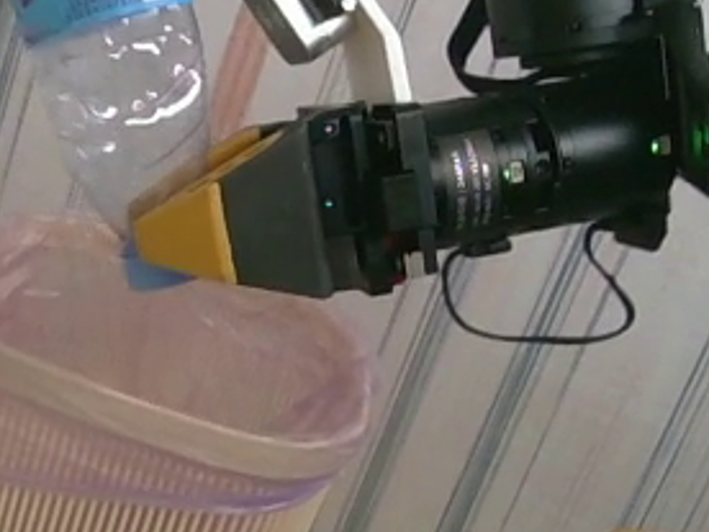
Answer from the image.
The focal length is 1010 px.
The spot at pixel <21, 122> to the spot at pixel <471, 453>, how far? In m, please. Best guess: 0.491 meters.
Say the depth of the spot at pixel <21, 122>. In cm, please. 89.5 centimeters or so.
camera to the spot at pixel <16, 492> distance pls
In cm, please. 46.8 centimeters.
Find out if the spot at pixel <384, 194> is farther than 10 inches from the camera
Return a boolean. true
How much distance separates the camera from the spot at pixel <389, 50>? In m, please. Its depth is about 0.364 meters.
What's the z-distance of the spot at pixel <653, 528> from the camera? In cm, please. Its depth is about 79.8 centimeters.
